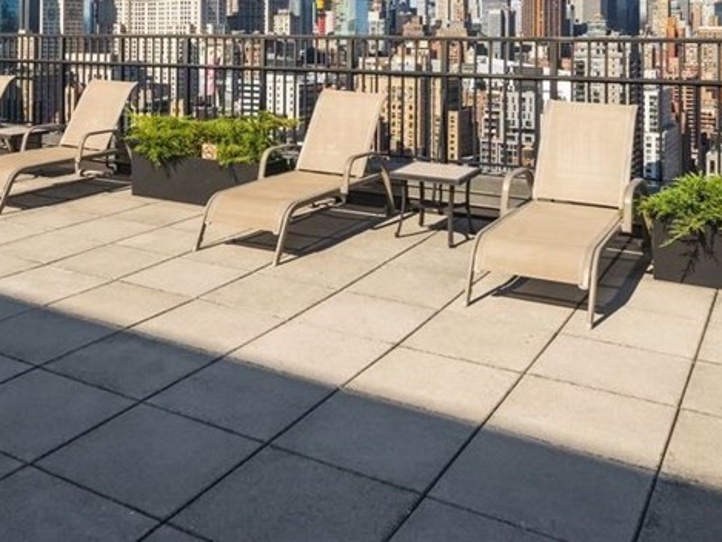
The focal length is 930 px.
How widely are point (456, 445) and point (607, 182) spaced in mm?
3506

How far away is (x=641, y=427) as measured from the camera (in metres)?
3.91

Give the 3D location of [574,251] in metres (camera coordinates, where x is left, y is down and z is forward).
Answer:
(-1.16, -0.11, 5.31)

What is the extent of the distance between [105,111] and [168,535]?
294 inches

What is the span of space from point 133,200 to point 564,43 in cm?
424

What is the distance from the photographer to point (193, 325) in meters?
4.97

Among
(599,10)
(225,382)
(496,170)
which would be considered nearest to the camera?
(225,382)

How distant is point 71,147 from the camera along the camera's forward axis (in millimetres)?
9391

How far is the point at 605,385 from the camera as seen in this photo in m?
4.38

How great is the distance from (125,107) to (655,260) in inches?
227

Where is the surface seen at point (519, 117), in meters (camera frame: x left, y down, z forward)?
(-1.32, -1.30, 8.14)

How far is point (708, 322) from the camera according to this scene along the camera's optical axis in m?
5.52

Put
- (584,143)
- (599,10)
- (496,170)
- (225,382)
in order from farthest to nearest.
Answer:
(599,10)
(496,170)
(584,143)
(225,382)

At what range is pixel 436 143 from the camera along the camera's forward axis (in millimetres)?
9091

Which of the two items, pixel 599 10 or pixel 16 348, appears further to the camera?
pixel 599 10

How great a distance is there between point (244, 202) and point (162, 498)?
12.6ft

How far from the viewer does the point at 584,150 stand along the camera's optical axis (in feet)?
22.2

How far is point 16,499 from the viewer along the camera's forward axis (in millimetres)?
2965

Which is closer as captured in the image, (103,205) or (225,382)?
(225,382)

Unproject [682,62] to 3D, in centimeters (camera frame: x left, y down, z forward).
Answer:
(-262, -172, 807)

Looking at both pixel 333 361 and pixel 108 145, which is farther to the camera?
pixel 108 145

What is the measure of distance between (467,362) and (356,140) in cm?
364

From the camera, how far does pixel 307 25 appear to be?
3410 cm
